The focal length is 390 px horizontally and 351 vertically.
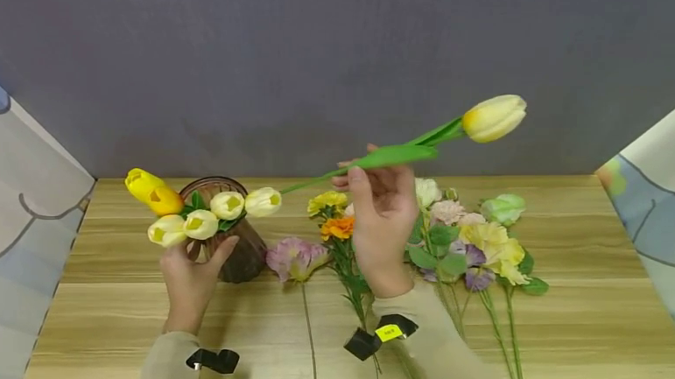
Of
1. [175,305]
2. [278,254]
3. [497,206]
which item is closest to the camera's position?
[175,305]

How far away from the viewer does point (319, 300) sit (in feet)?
2.079

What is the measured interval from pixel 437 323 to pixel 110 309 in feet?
1.758

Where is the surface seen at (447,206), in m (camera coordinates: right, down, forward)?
(0.192, 0.034, 0.703)

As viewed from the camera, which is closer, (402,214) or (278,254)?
(402,214)

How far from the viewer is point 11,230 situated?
1.763 ft

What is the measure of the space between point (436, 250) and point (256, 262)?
0.295 metres

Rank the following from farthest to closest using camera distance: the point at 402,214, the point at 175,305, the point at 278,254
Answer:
the point at 278,254 > the point at 175,305 > the point at 402,214

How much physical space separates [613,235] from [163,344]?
76.2 cm

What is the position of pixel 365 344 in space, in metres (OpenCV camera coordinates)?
(0.028, 0.168, 0.381)

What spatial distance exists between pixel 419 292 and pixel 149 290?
1.629ft

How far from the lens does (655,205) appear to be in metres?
0.691

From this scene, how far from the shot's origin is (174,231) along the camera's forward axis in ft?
1.215

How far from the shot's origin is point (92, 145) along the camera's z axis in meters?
0.645

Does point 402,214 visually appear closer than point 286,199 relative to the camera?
Yes

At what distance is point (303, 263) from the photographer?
2.087 ft

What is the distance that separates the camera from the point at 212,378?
561mm

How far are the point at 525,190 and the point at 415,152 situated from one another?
56.2 cm

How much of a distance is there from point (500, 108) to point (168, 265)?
16.61 inches

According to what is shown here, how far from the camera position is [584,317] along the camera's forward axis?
0.641m

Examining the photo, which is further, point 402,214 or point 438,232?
point 438,232

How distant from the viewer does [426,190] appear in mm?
682

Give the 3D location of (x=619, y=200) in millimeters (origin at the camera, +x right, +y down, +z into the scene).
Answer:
(520, 24, 760)
